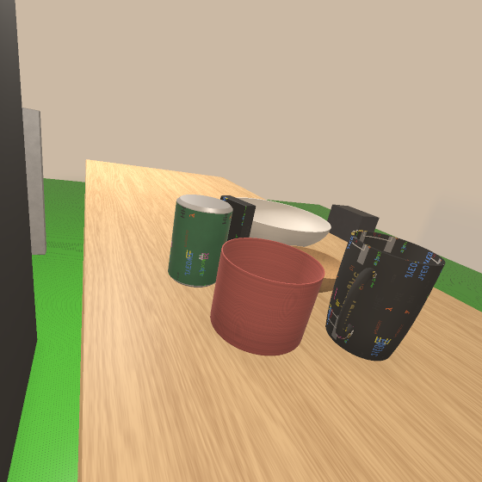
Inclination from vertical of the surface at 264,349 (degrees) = 1
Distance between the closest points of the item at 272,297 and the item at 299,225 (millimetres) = 140
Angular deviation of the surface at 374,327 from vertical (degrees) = 5
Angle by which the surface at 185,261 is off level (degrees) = 90
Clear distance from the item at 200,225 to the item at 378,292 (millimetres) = 145
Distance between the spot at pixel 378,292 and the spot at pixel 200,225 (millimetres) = 206
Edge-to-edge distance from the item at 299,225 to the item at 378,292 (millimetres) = 154
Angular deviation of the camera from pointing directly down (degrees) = 70
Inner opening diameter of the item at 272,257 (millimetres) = 110
